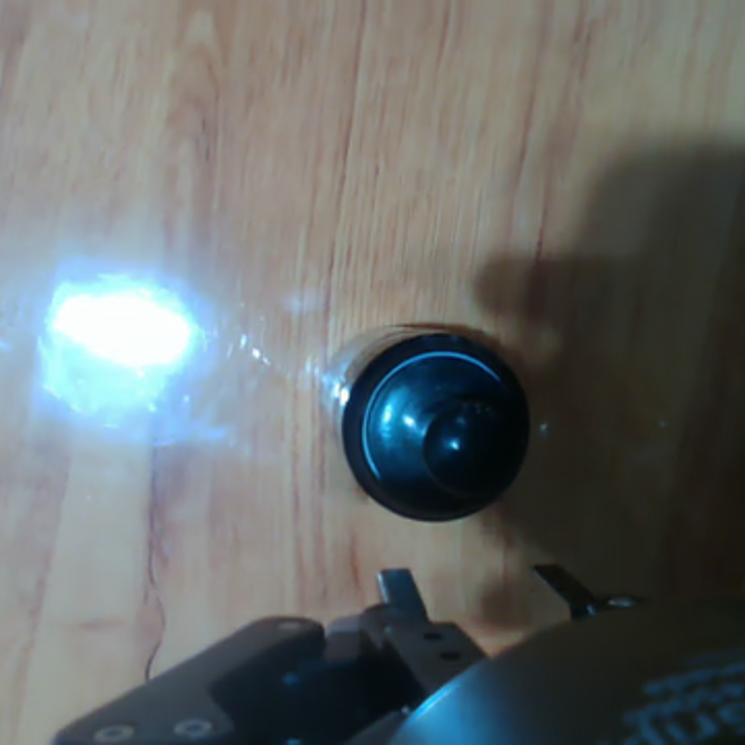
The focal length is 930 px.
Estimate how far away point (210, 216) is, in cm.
41.8
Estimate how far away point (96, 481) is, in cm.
42.3
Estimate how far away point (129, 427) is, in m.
0.423
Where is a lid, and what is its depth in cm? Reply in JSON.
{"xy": [433, 425], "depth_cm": 27.8}
